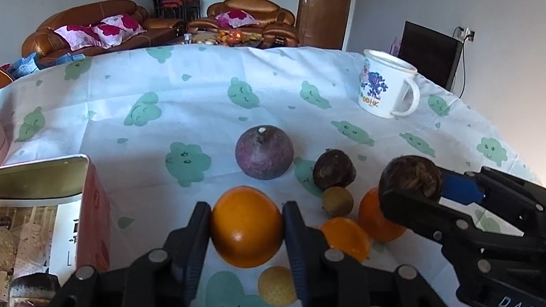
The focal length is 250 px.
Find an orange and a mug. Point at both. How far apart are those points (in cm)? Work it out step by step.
Orange: at (247, 230), depth: about 10.1 cm
Mug: at (387, 77), depth: about 33.5 cm
Gap in the image plane: about 26.3 cm
Depth gap = 33.5 - 10.1 = 23.4 cm
Distance = sqrt(gap in the image plane^2 + depth gap^2) = sqrt(26.3^2 + 23.4^2) = 35.2 cm
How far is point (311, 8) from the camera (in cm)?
365.0
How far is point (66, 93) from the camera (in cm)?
28.2
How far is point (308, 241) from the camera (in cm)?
8.7
